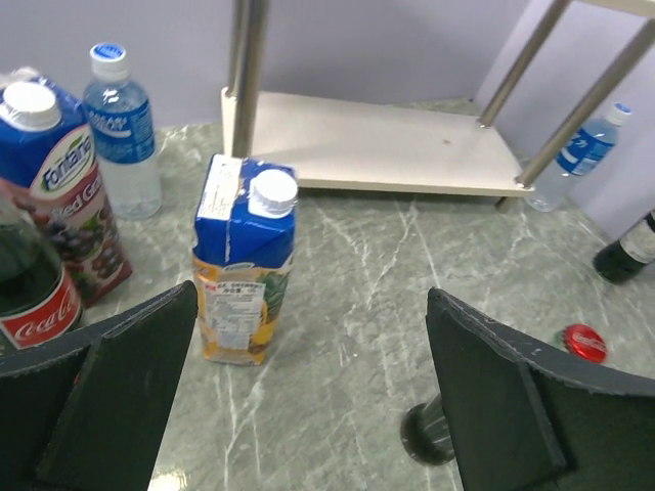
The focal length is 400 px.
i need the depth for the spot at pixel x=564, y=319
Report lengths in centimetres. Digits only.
58.9

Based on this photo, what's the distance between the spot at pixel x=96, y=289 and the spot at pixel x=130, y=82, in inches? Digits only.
8.5

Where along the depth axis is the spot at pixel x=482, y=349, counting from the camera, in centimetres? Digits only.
9.6

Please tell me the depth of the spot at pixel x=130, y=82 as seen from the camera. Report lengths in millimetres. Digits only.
401

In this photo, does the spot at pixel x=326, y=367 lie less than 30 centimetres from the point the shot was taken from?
no

